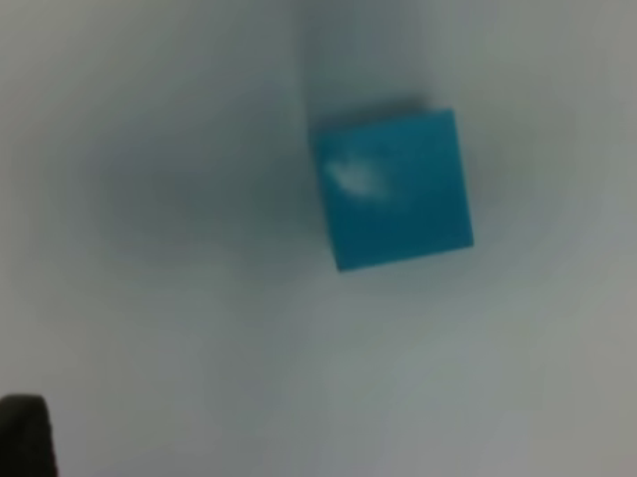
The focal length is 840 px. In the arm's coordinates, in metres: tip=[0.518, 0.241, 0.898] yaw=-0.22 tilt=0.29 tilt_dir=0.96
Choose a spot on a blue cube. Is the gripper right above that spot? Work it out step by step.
Blue cube: at (394, 190)
Going straight down, the gripper lands at: (318, 250)
Gap right in the image ≈ 0.020 m
Gap up in the image ≈ 0.021 m
Image right, in the arm's axes = (cos(yaw), sin(yaw)) = (cos(-0.22), sin(-0.22)) = (0.976, -0.218)
Image up, in the arm's axes = (-sin(yaw), cos(yaw)) = (0.218, 0.976)
Move = gap right · image right + gap up · image up = 0.020 · (0.976, -0.218) + 0.021 · (0.218, 0.976) = (0.024, 0.016) m
New position = tip + move = (0.518, 0.241) + (0.024, 0.016) = (0.542, 0.257) m
Length of the move = √(0.024² + 0.016²) = 0.029 m
Lined up (within 0.02 m)? 0.029 ≥ 0.02, so no
